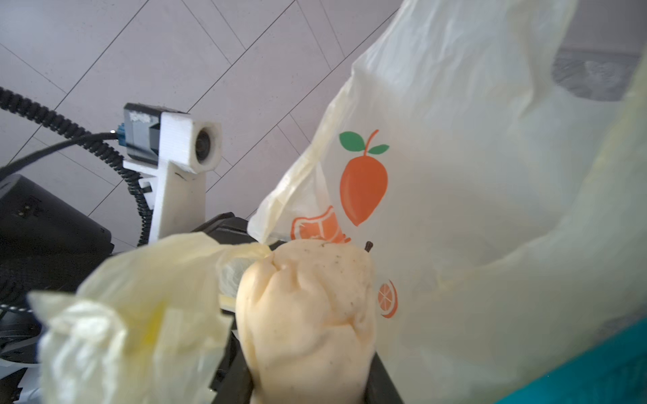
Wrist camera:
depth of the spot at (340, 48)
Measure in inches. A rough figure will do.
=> 19
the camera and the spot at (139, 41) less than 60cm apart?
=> yes
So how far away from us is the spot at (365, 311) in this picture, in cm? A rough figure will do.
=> 7
